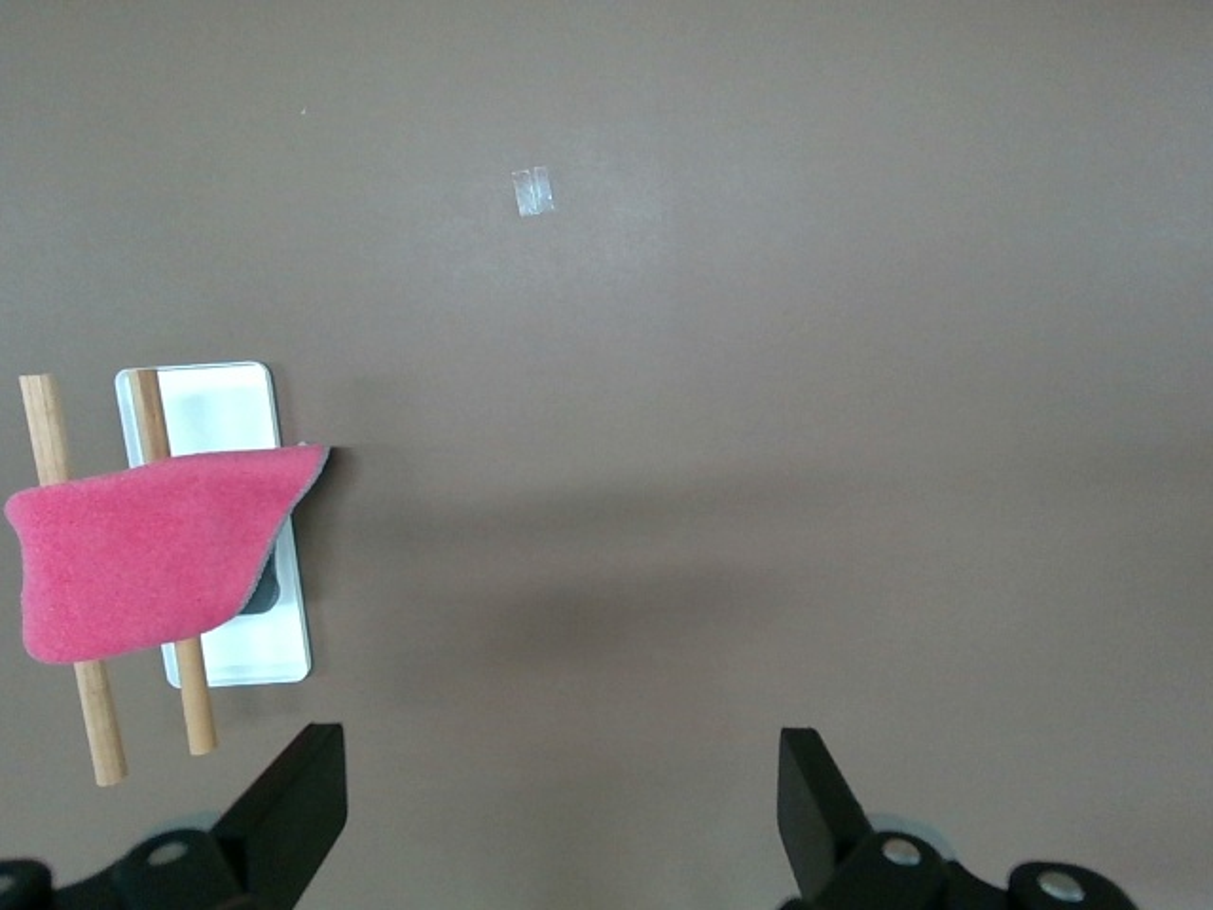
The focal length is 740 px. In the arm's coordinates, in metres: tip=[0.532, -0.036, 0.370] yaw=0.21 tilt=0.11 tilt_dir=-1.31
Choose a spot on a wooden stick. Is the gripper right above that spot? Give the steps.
Wooden stick: at (40, 389)
Where the gripper would land: (594, 448)
Offset right in the picture: about -0.291 m
Offset up in the picture: about 0.062 m
Picture right, in the arm's axes = (cos(yaw), sin(yaw)) = (cos(0.21), sin(0.21)) = (0.978, 0.208)
Picture up, in the arm's axes = (-sin(yaw), cos(yaw)) = (-0.208, 0.978)
Move = offset right * picture right + offset up * picture up = -0.291 * (0.978, 0.208) + 0.062 * (-0.208, 0.978) = (-0.297, 0.000) m
Goal = tip + move = (0.532, -0.036) + (-0.297, 0.000) = (0.235, -0.036) m
Length of the move = sqrt((-0.297)^2 + 0.000^2) = 0.297 m
Lined up (within 0.02 m)? 0.297 >= 0.02, so no
